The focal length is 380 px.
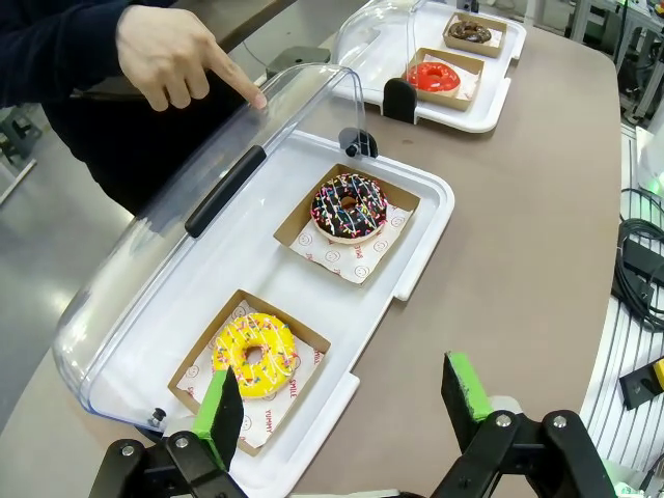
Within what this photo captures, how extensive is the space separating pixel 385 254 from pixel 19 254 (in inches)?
97.02

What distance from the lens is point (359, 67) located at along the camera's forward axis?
0.660m

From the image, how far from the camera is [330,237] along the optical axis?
45.8 centimetres

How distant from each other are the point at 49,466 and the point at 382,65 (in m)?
0.882

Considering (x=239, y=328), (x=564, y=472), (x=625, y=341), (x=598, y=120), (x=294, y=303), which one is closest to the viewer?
(x=564, y=472)

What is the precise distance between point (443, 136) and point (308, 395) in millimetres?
429

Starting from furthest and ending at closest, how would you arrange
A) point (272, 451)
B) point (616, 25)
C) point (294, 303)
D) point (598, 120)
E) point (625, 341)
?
1. point (616, 25)
2. point (598, 120)
3. point (625, 341)
4. point (294, 303)
5. point (272, 451)

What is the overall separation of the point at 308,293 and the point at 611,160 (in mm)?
549

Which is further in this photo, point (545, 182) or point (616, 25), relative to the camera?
point (616, 25)

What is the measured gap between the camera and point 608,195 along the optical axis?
46.7 centimetres

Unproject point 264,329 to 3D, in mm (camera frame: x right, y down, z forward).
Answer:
(-71, 80, 389)

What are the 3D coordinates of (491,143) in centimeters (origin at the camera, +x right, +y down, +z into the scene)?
(25.3, -17.4, 53.9)

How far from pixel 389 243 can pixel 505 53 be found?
53.1cm

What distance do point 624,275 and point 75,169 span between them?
2.833 metres

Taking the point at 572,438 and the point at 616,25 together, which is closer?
the point at 572,438

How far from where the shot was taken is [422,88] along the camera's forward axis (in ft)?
1.871

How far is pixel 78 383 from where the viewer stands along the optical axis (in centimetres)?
23.7

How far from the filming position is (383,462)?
344 mm

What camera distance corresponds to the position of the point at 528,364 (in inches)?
14.65

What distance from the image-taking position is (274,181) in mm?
537

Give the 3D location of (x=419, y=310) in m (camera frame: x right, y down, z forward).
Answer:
(0.102, 0.065, 0.422)

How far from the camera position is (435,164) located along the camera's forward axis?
52.7 centimetres

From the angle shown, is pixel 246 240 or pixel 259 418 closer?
pixel 259 418
